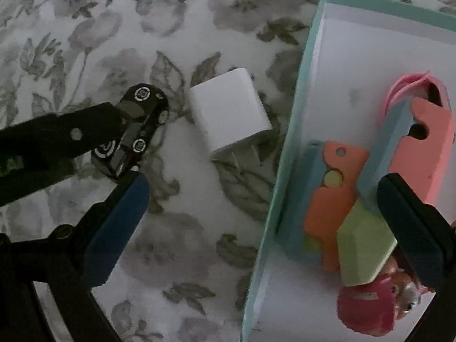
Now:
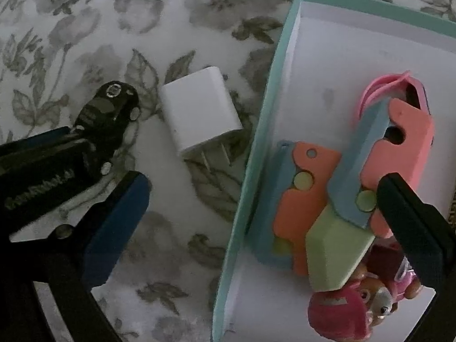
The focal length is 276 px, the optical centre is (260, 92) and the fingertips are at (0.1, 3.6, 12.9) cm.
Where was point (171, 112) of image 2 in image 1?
[200, 114]
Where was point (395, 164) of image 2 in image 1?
[418, 161]
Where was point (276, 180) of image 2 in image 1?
[306, 179]
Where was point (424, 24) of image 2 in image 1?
[443, 24]
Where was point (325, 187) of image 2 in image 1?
[354, 184]
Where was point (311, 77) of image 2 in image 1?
[337, 77]
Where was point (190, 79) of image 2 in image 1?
[218, 81]
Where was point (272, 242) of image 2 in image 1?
[303, 239]
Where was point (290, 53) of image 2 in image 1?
[316, 54]
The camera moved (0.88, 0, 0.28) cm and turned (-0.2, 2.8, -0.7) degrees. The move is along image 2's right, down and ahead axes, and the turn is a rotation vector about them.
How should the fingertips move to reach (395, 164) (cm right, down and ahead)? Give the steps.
Match in image 1: (418, 161)
Lens distortion: too large to triangulate
Depth by eye ≈ 11.7 cm
Right of the camera ≈ 6.4 cm
Down from the camera ≈ 3.4 cm
Offset = (right, down, depth) - fingertips = (6.4, 3.4, 11.7) - (0.1, 3.6, 12.9) = (6.3, -0.2, -1.2) cm
Is that point where the fingertips would close? no
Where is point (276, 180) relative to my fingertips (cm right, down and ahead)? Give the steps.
Match in image 1: (306, 179)
Lens distortion: too large to triangulate
Depth by eye ≈ 13.8 cm
Right of the camera ≈ 0.8 cm
Down from the camera ≈ 4.6 cm
Offset = (right, down, depth) - fingertips = (0.8, 4.6, 13.8) - (0.1, 3.6, 12.9) = (0.7, 1.0, 0.9) cm
Is that point where the fingertips would close? maybe
